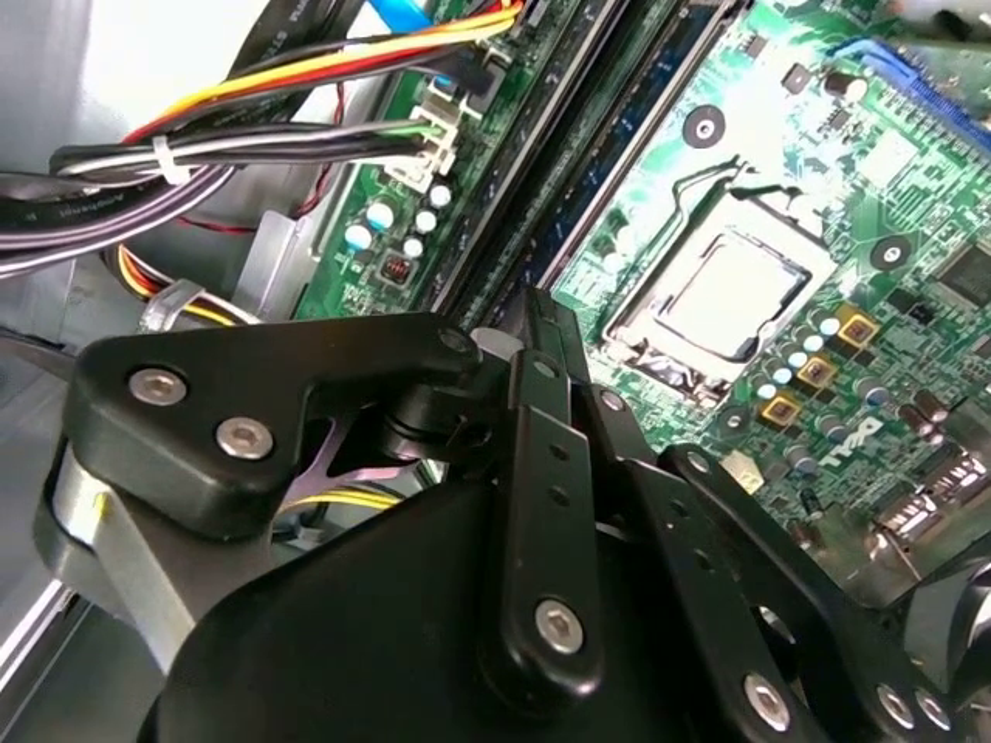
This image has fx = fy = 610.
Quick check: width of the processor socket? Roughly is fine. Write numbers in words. seven centimetres
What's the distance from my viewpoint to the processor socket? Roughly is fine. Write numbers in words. nineteen centimetres
